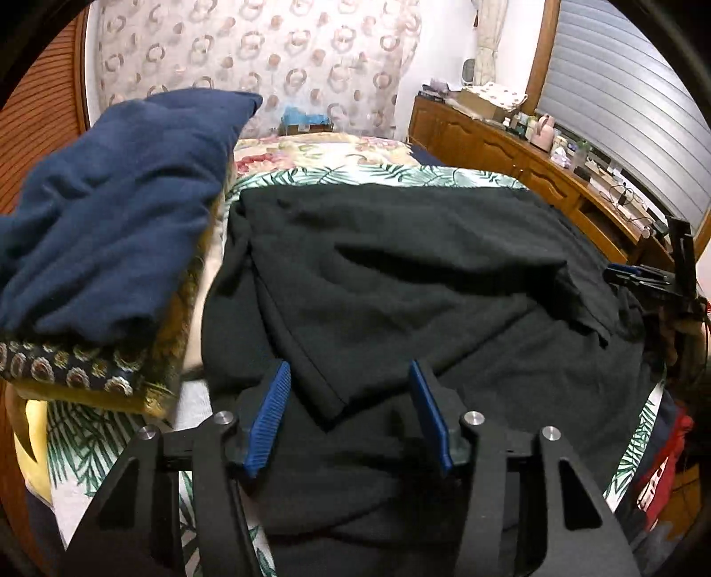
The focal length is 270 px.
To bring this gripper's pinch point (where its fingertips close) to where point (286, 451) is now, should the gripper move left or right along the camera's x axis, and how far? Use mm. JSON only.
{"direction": "left", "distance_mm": 28}

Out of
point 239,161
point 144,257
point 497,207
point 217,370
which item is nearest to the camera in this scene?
point 144,257

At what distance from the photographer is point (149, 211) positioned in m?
0.111

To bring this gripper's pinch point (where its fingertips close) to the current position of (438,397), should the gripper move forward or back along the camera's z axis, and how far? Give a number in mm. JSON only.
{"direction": "back", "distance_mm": 42}

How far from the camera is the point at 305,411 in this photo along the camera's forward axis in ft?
0.411

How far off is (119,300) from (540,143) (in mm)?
1970

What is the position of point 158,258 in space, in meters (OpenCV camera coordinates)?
(-0.088, -0.019, 0.105)

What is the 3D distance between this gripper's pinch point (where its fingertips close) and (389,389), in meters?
0.023

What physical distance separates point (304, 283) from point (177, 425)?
11.5 centimetres

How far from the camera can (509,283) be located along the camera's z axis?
188 millimetres

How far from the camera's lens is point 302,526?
0.086 m

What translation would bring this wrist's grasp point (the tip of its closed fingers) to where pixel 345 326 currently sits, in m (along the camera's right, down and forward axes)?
(-0.001, -0.020, 0.022)

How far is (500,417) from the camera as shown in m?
0.131

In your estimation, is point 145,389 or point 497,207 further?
point 497,207

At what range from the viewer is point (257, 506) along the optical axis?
0.090m

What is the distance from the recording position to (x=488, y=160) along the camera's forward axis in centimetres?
138.2

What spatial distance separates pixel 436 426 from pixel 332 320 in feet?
0.295

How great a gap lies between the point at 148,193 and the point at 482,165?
181.8 centimetres

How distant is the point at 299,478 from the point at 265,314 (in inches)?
3.62

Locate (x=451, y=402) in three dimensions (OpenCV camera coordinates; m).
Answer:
(0.035, 0.035, 0.086)

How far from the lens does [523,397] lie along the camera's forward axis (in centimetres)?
14.1

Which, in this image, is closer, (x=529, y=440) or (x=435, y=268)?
(x=529, y=440)

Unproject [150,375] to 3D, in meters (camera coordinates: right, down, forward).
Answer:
(-0.095, 0.036, 0.104)

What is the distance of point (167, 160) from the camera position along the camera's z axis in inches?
4.89

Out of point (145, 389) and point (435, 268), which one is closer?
point (145, 389)

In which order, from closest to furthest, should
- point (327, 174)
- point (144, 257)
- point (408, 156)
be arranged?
point (144, 257), point (327, 174), point (408, 156)

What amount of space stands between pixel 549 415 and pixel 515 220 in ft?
0.686
